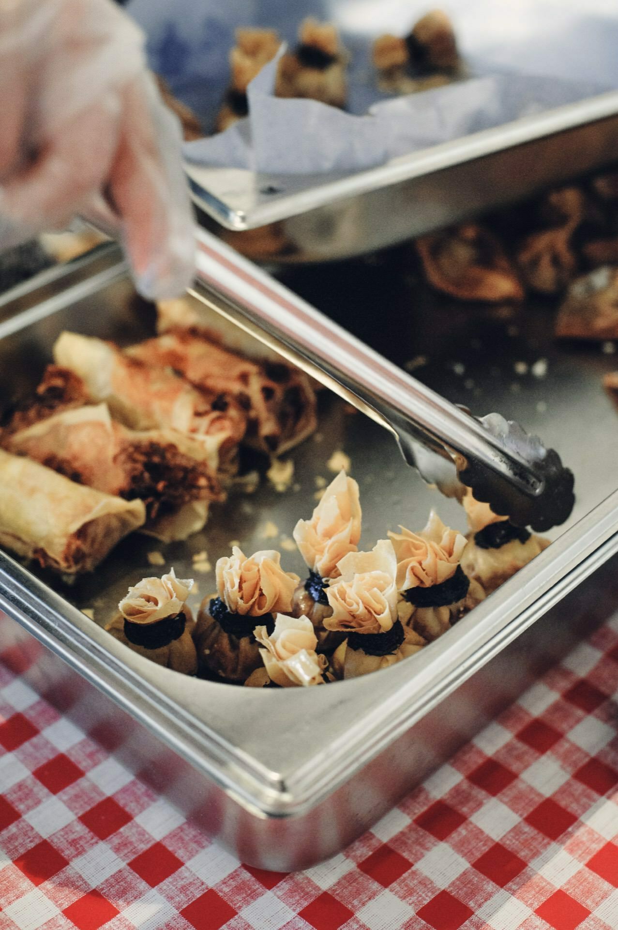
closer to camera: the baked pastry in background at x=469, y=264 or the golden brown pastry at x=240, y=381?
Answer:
The golden brown pastry.
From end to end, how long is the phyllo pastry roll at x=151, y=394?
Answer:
Around 9.7 centimeters.
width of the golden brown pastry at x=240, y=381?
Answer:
Around 3.7 centimeters.
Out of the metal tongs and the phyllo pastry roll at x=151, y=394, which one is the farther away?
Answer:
The phyllo pastry roll.
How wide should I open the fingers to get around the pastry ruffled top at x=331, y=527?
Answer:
Around 2.5 centimeters.
